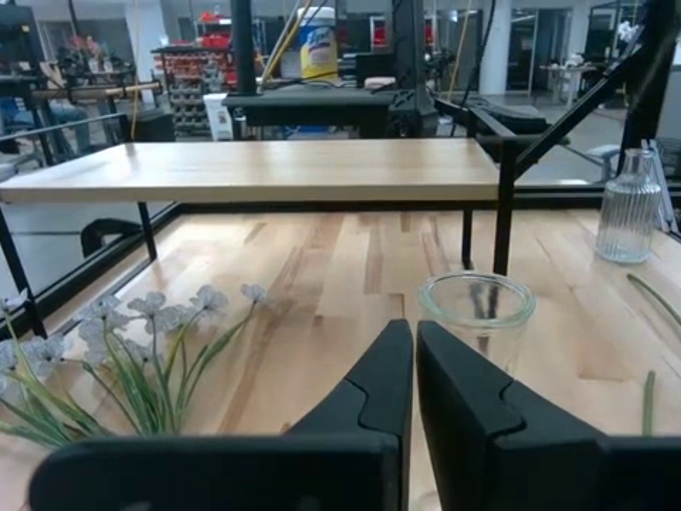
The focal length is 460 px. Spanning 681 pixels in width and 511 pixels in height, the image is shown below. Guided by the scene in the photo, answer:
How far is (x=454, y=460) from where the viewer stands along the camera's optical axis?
0.234 feet

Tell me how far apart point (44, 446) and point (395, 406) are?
379mm

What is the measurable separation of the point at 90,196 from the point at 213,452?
527 mm

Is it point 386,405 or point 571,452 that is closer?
point 571,452

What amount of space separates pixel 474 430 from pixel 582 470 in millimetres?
27

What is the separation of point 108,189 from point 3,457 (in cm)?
25.7

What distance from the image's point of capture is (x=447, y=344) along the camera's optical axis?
8.9 centimetres

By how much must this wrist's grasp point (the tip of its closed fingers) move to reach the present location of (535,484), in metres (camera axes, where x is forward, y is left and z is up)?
(-0.065, -0.001, -0.003)

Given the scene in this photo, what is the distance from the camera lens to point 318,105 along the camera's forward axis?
1159 millimetres

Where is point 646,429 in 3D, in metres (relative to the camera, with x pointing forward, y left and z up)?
(0.308, -0.218, -0.124)

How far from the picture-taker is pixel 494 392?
0.222 feet

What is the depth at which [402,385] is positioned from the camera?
0.072 meters

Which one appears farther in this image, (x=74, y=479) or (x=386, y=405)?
(x=386, y=405)

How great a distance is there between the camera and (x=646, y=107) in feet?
2.120

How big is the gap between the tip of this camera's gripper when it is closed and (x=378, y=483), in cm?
7.5

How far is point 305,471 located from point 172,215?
2.561 feet

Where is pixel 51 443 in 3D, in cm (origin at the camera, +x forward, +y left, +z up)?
(34.3, 20.8, -13.6)

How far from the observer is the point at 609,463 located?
0.033 m

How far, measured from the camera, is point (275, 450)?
0.035 metres

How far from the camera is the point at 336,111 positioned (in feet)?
3.774

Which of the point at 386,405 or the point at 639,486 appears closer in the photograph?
the point at 639,486

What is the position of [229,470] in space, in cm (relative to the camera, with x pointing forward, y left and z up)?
(3.5, 0.8, -1.6)
